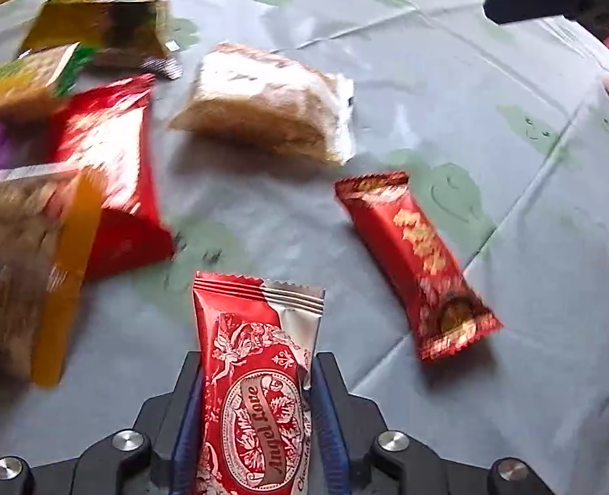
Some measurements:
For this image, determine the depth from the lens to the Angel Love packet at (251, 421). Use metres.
0.096 m

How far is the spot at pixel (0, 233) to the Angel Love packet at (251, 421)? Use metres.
0.100 m

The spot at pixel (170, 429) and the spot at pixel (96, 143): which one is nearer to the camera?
the spot at pixel (170, 429)

